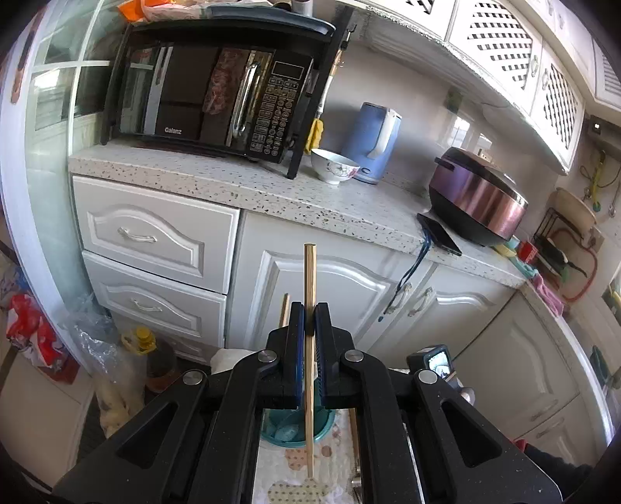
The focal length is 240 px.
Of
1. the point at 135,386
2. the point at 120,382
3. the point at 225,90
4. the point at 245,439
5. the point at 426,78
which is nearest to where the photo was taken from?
the point at 245,439

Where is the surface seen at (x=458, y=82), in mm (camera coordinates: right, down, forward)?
(523, -594, 542)

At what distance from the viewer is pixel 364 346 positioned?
694 millimetres

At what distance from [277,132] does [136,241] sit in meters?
0.39

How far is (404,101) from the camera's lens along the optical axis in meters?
0.70

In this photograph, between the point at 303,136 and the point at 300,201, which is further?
the point at 303,136

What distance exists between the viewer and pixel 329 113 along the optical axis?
2.392 ft

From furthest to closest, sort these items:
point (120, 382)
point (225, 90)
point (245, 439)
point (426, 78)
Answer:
1. point (426, 78)
2. point (120, 382)
3. point (225, 90)
4. point (245, 439)

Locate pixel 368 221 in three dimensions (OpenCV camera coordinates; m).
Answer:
(0.114, -0.059, 0.434)

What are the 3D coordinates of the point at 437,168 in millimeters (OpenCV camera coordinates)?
(435, -285, 675)

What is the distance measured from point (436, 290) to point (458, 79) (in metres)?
0.71

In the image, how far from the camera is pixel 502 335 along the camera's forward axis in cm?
60.6

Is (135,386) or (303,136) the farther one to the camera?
(135,386)

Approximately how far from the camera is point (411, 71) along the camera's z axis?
0.63m

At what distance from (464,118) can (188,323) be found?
1.23m

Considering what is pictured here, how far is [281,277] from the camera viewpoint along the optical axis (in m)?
0.53

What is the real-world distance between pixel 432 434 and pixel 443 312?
0.70 meters

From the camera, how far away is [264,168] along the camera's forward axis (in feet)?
1.70

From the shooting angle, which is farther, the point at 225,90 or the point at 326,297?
the point at 326,297

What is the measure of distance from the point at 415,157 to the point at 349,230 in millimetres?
607

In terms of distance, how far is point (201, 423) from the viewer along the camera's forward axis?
0.05 metres

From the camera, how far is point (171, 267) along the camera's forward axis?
0.49 m

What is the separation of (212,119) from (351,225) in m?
0.36
